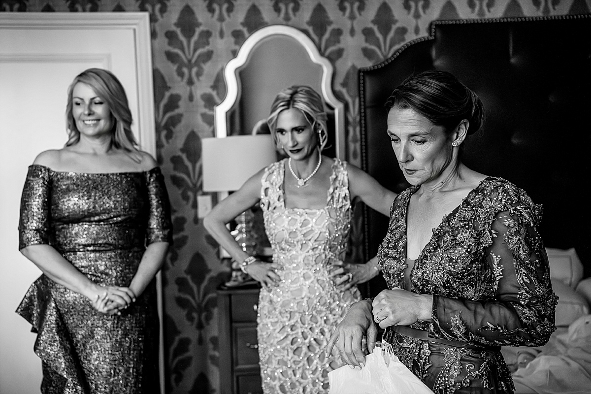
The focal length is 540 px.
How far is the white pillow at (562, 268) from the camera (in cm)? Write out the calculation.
Edges: (573, 247), (573, 289)
Real size ≈ 23.5 cm
Apparent size = 289 - 247 = 42 px
Depth = focal length * real size / apparent size = 540 * 23.5 / 42 = 302.1 cm
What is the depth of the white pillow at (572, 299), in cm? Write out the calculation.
Edges: (557, 280), (557, 327)
Real size ≈ 25.4 cm
Apparent size = 327 - 280 = 47 px
Depth = focal length * real size / apparent size = 540 * 25.4 / 47 = 291.8 cm
